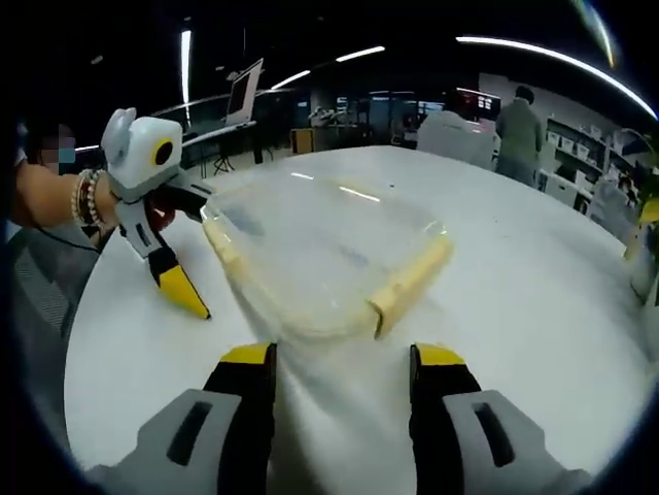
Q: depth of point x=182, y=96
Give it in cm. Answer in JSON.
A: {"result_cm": 365.8}
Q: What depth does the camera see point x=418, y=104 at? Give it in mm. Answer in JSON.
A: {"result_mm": 3842}
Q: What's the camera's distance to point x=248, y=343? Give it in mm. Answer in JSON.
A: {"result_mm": 132}
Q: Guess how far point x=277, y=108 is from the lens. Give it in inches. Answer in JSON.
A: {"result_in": 184.9}
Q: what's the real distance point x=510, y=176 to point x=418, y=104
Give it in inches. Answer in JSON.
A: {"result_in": 133.9}
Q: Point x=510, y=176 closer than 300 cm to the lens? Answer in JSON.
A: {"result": true}
